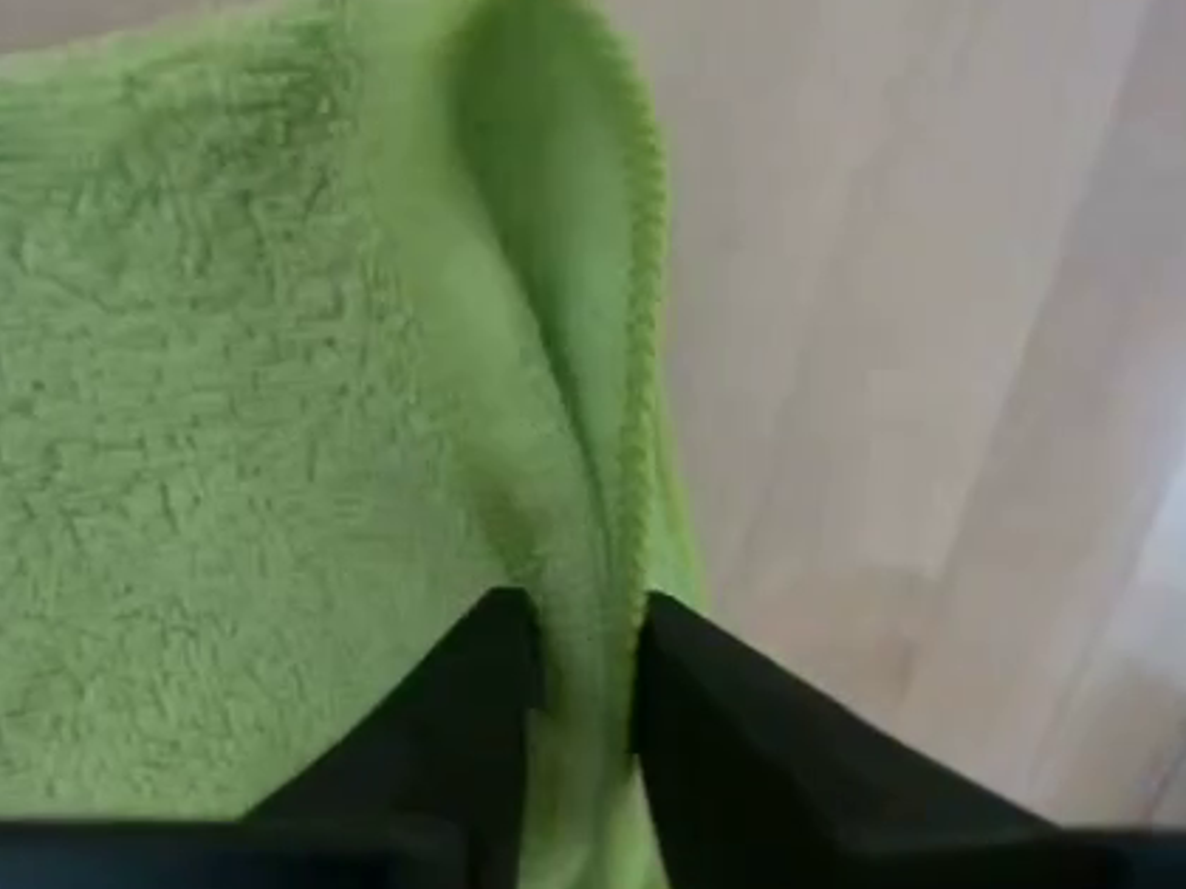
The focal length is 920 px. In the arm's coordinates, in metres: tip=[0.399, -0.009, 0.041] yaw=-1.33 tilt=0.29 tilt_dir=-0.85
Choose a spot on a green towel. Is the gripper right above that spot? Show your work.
Green towel: at (114, 351)
Where the gripper would land: (496, 578)
Error right in the image ≈ -0.051 m
Error up in the image ≈ 0.033 m
Image right, in the arm's axes = (cos(yaw), sin(yaw)) = (cos(-1.33), sin(-1.33)) = (0.238, -0.971)
Image up, in the arm's axes = (-sin(yaw), cos(yaw)) = (0.971, 0.238)
Move = error right × image right + error up × image up = -0.051 × (0.238, -0.971) + 0.033 × (0.971, 0.238) = (0.020, 0.057) m
New position = tip + move = (0.399, -0.009) + (0.020, 0.057) = (0.419, 0.048) m
Length of the move = √(0.020² + 0.057²) = 0.060 m
Lined up (within 0.02 m)? 0.060 ≥ 0.02, so no
